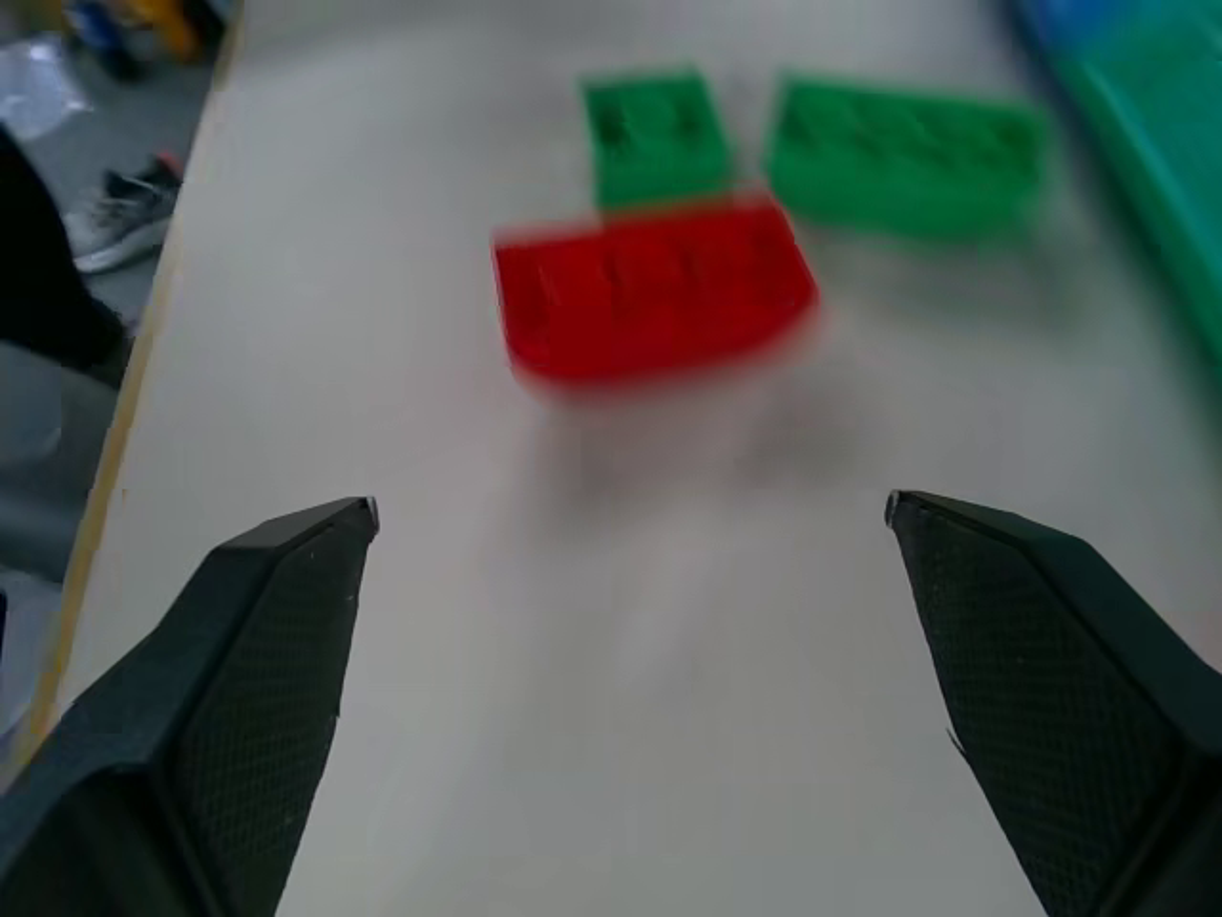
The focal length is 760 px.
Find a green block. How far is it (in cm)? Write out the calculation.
Location: (659, 142)
Edge pixels: (595, 145), (720, 129)
Span in pixels = sqrt((720 - 595)^2 + (145 - 129)^2) = 126 px
Physical span ≈ 3.0 cm
Distance from the camera = focal length * physical span / span in pixels = 760 * 3.0 / 126 = 18.1 cm
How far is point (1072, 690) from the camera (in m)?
0.066
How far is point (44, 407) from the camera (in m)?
0.325
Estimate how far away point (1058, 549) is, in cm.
7.4
